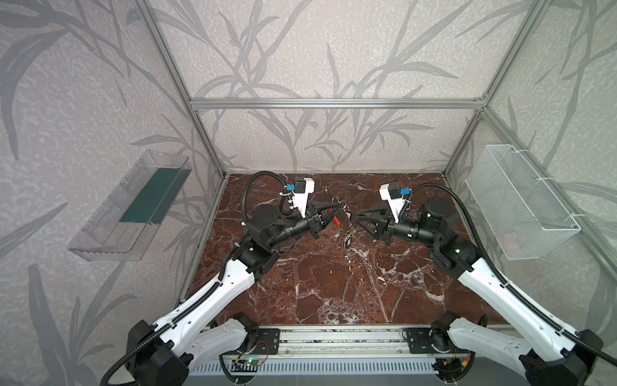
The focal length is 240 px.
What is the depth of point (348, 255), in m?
0.949
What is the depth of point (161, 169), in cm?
80.3
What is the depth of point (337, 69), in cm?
89.2
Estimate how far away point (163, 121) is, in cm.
84.7
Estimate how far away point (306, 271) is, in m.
0.907
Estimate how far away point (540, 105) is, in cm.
75.6
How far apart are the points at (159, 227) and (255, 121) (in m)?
0.598
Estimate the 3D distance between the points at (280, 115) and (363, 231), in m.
0.623
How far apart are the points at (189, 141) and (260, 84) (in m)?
0.391
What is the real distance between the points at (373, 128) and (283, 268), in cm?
73.0
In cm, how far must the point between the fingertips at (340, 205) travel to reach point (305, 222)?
10.7
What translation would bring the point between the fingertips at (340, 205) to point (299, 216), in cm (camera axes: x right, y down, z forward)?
-10.2, 2.5, -4.2
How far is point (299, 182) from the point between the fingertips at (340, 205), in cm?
13.3
